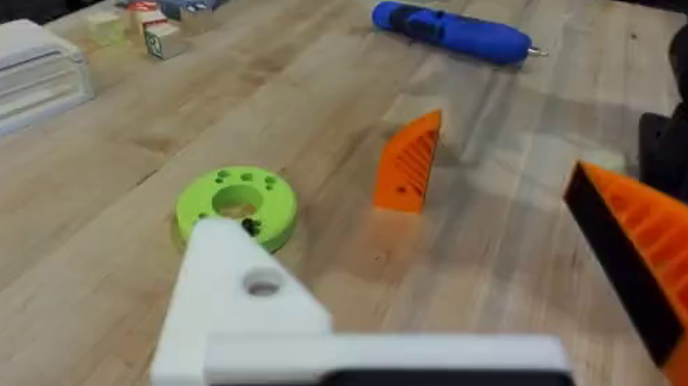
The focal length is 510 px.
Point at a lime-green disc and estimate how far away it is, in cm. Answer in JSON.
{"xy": [240, 193], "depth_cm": 40.1}
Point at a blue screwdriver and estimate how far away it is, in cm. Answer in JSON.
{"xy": [496, 42], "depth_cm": 61.4}
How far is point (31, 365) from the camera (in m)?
0.293
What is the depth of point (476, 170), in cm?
46.4
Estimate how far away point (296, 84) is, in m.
0.567
